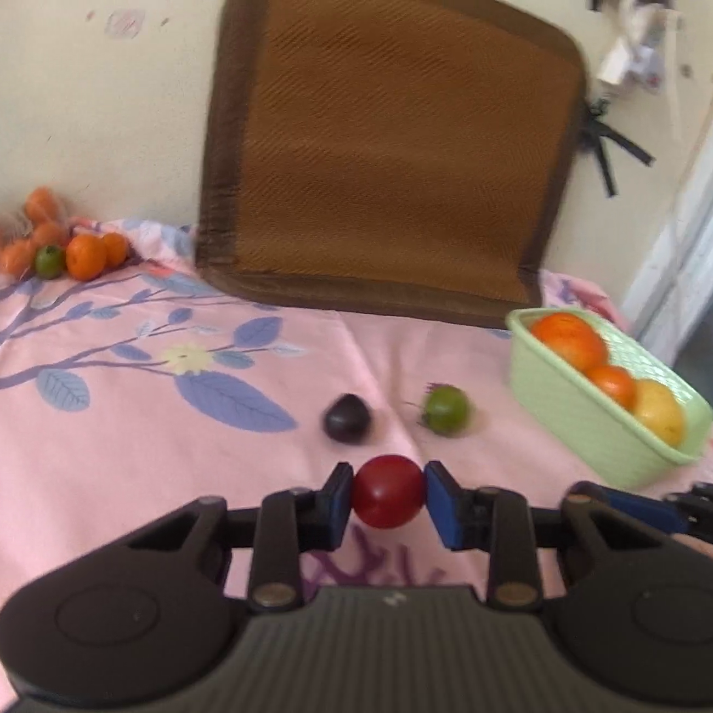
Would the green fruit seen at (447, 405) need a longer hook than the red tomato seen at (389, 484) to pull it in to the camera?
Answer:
Yes
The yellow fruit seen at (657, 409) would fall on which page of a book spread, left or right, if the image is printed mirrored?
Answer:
Left
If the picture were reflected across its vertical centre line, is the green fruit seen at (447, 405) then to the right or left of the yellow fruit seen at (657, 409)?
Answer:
Right
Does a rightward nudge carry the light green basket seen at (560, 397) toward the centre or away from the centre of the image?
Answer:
Away from the centre
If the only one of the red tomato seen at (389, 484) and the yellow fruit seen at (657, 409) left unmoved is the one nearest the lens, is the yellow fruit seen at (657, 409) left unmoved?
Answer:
No
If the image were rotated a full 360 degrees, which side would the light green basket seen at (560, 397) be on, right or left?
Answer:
Right
